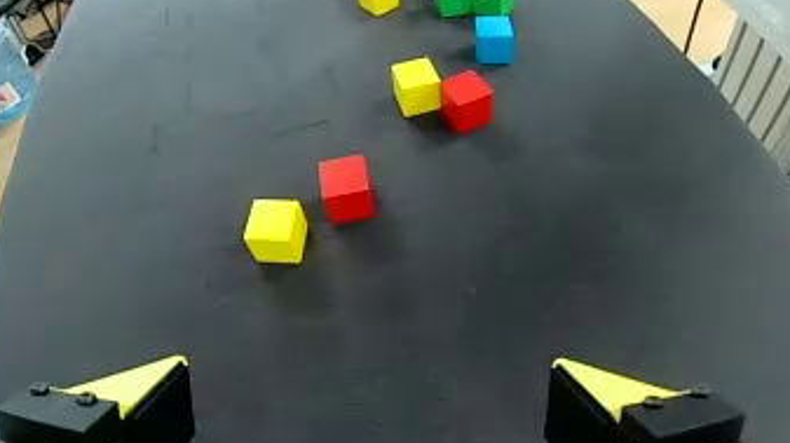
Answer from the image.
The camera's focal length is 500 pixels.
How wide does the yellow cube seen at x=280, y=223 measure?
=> 0.038 m
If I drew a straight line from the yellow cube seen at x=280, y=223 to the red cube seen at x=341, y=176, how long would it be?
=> 0.050 m
